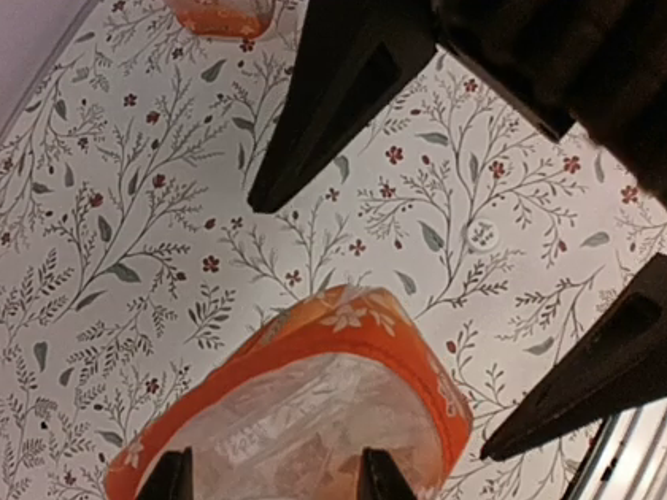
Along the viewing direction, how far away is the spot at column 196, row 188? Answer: 0.511 m.
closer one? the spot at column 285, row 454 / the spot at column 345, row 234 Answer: The spot at column 285, row 454.
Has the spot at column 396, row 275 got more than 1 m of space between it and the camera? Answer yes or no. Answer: No.
